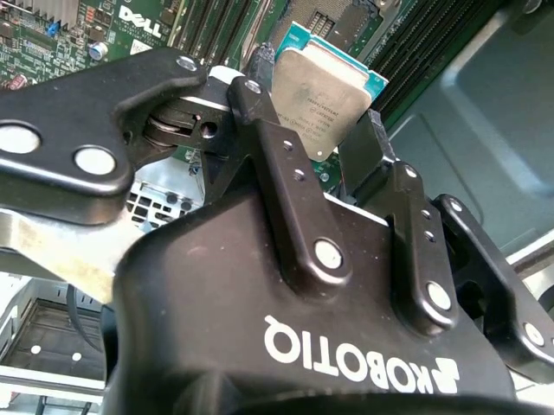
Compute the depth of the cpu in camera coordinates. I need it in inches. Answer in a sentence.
I'd say 4.9 inches.
